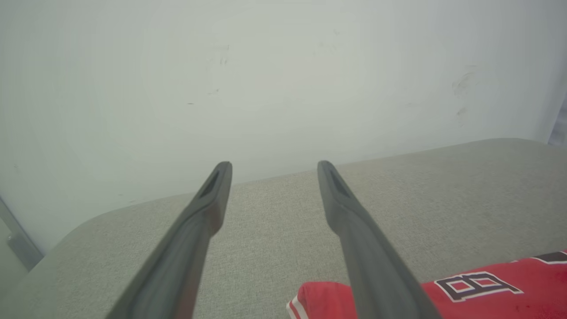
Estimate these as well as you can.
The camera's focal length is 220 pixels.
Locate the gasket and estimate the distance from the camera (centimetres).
not found
